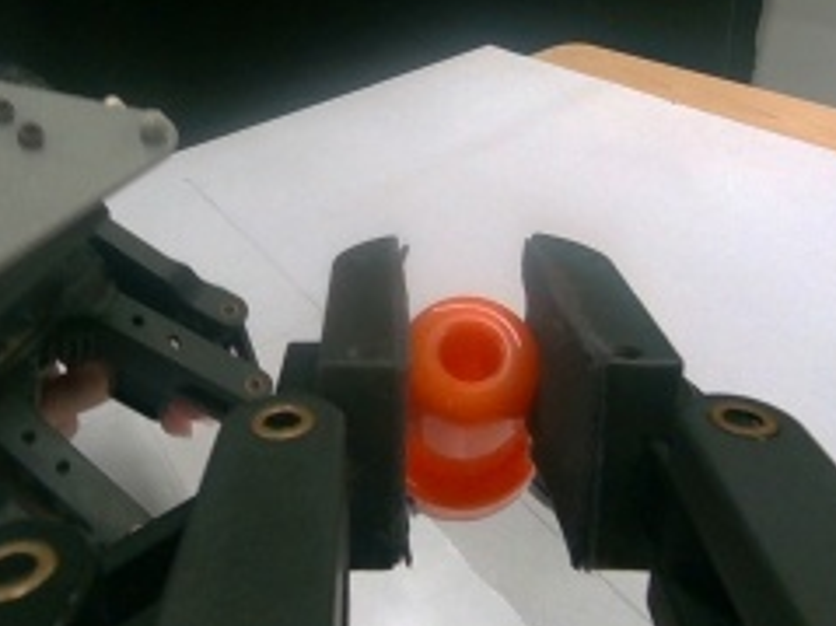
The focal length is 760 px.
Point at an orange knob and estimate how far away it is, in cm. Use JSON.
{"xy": [473, 347], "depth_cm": 9.6}
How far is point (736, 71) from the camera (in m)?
1.568
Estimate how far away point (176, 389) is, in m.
0.196
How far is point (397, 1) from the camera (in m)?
0.928
